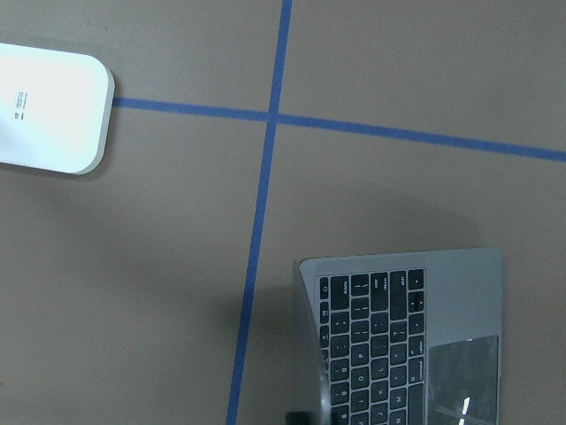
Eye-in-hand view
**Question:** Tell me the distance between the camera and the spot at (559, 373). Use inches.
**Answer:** about 15.9 inches

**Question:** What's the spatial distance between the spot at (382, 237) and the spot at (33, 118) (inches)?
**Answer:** about 14.8 inches

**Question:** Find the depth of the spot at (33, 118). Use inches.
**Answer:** about 16.5 inches

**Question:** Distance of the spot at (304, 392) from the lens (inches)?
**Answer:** about 7.7 inches

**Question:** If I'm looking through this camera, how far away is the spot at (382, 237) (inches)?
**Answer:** about 16.2 inches

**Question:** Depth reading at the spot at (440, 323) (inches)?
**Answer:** about 15.1 inches

